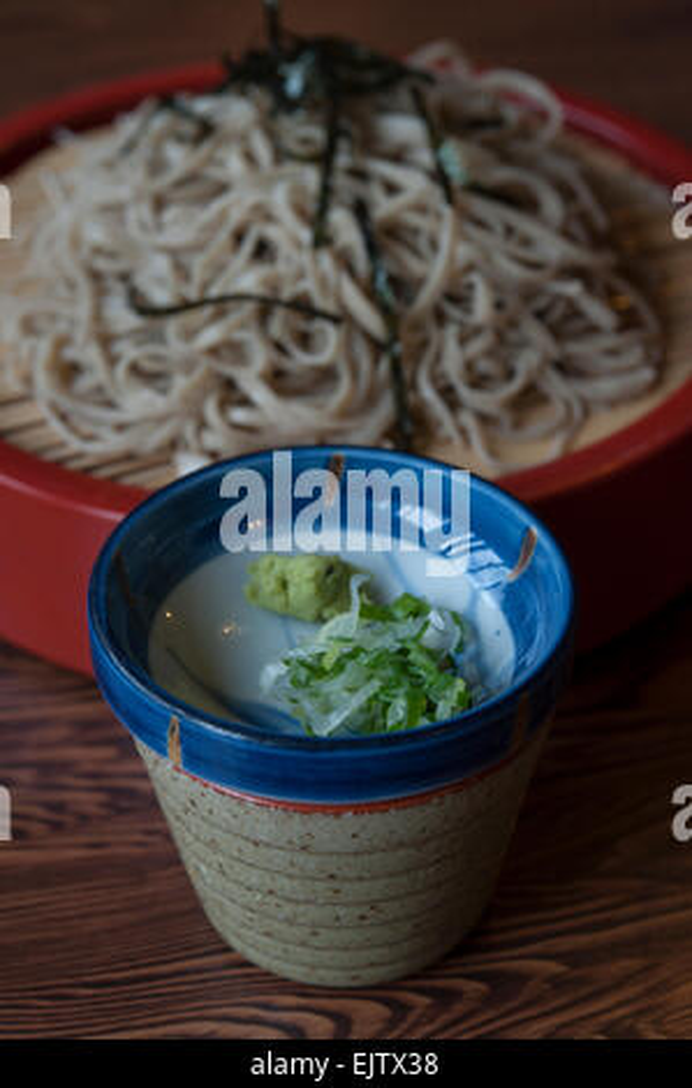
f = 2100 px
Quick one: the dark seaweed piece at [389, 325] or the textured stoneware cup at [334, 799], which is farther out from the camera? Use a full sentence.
Measured from the camera, the farther of the textured stoneware cup at [334, 799] and the dark seaweed piece at [389, 325] is the dark seaweed piece.

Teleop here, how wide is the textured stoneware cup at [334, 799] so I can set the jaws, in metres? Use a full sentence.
The width of the textured stoneware cup at [334, 799] is 0.089 m.

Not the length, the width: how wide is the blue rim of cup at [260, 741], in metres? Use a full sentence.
The real width of the blue rim of cup at [260, 741] is roughly 0.073 m.

